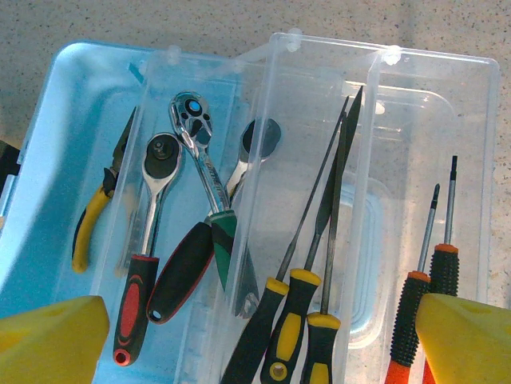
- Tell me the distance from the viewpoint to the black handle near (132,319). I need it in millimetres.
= 190
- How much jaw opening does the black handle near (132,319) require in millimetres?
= 16
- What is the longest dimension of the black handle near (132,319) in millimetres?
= 66
